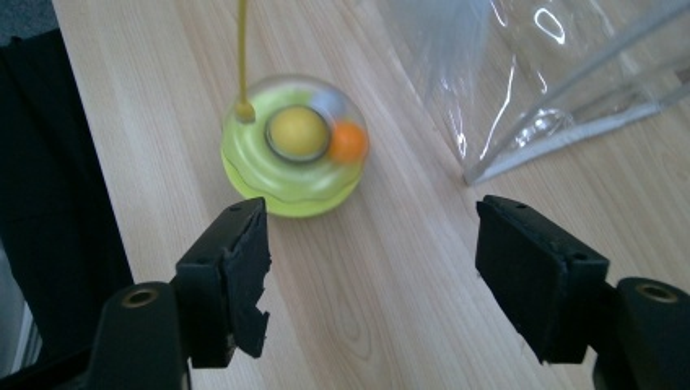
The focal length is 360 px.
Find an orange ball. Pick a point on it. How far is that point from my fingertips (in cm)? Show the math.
Where the fingertips would meet: at (372, 215), depth ≈ 11.2 cm
Orange ball: at (349, 148), depth ≈ 20.3 cm
Ahead = object depth - fingertip depth = 20.3 - 11.2 = 9.1 cm
Right of the fingertips ≈ -0.6 cm
Down from the fingertips ≈ -3.3 cm
Total distance = √(ahead² + right² + down²) = √(9.1² + (-0.6)² + (-3.3)²) = 9.7 cm
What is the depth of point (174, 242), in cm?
23.1
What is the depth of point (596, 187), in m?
0.28
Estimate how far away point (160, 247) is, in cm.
22.9
